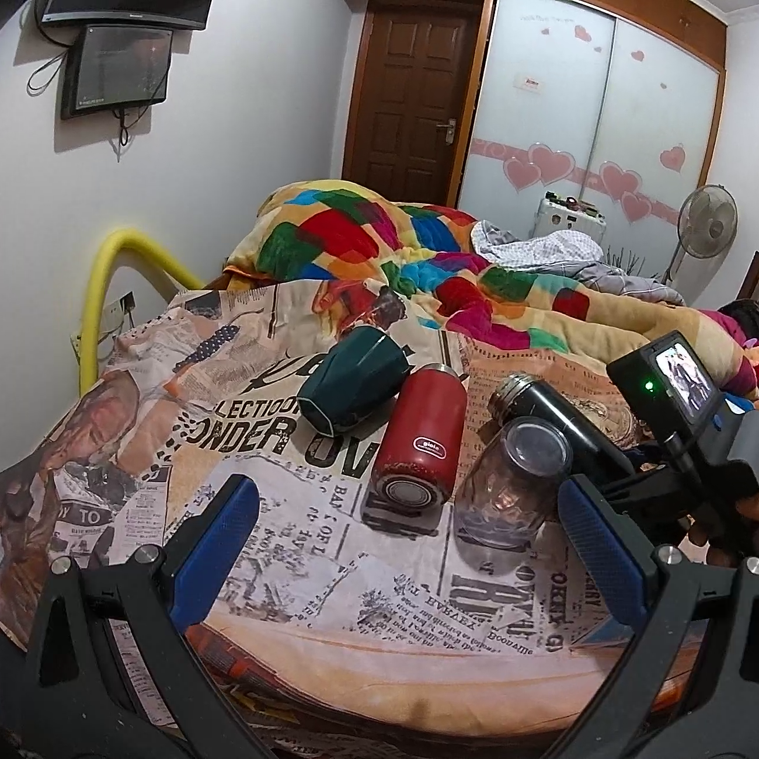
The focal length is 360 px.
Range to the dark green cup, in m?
about 0.287m
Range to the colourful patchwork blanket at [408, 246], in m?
about 0.890m
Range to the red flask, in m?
about 0.243m
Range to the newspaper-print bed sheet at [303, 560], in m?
about 0.219m
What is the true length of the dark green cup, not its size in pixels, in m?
about 0.098m
